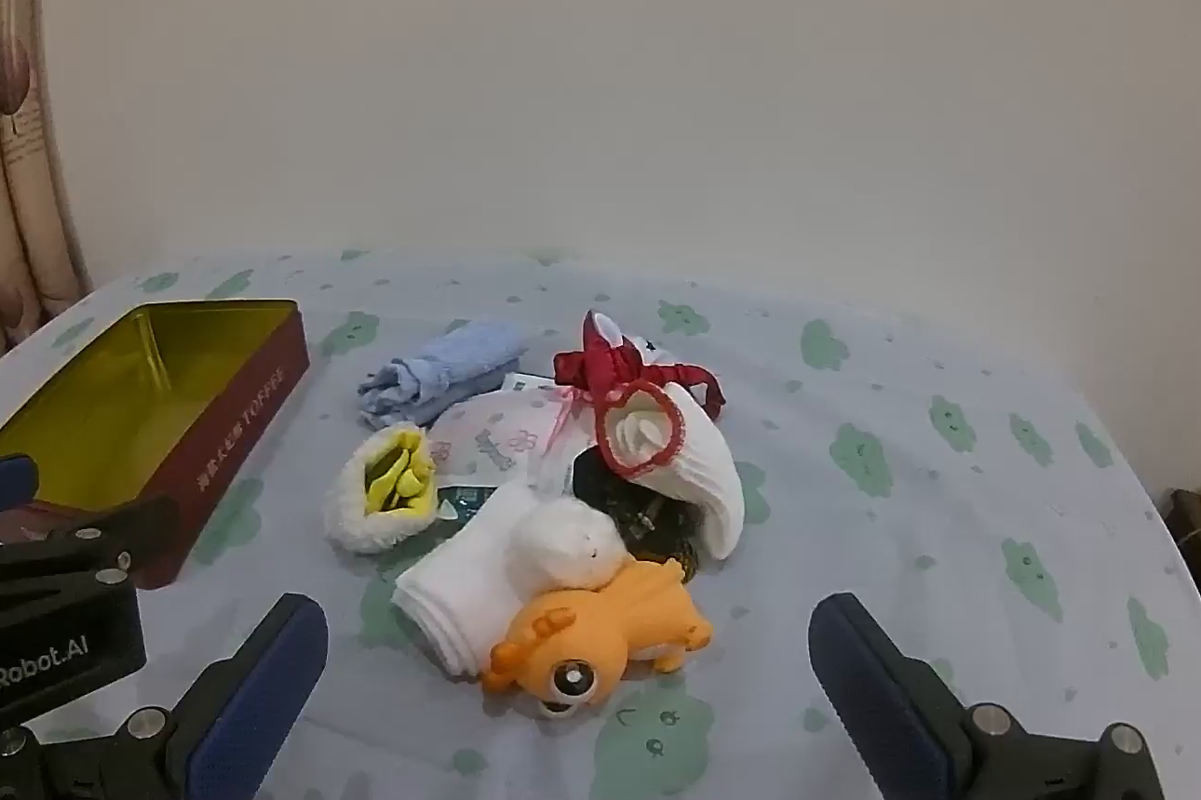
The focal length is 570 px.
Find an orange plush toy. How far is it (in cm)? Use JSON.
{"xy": [573, 642], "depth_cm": 18.3}
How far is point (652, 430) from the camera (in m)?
0.249
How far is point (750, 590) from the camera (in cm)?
26.5
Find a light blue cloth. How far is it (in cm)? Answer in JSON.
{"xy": [460, 365], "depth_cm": 34.0}
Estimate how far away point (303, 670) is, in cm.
9.0
